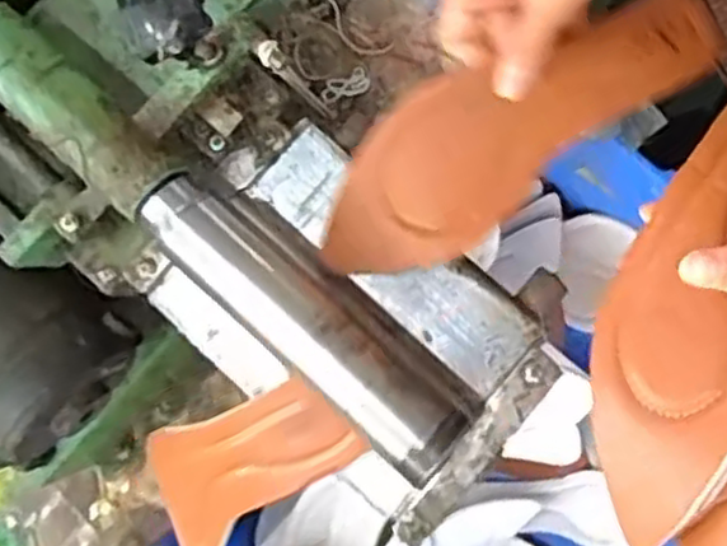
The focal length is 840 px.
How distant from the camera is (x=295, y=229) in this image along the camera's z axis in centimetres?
44.7

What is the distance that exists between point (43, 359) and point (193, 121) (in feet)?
0.501

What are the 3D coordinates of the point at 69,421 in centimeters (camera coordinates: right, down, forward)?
(-15.6, 7.6, 52.1)

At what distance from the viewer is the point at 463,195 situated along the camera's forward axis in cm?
40.4

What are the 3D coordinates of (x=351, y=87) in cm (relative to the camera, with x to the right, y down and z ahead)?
(-0.8, -14.7, 65.5)

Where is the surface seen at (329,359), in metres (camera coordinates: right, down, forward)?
(-0.012, 0.035, 0.390)

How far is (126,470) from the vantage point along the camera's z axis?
68.4cm

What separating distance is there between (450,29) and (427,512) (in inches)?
9.16

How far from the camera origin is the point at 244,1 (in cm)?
45.3

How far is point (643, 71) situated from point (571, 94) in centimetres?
4.0

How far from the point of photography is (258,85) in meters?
0.449

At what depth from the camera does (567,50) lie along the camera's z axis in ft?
1.273

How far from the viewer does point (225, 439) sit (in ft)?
1.534

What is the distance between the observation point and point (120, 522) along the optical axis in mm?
682

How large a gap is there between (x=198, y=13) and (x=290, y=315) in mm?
137

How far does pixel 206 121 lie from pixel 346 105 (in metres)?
0.232

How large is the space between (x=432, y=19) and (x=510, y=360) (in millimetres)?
329

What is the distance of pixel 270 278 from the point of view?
1.317 feet
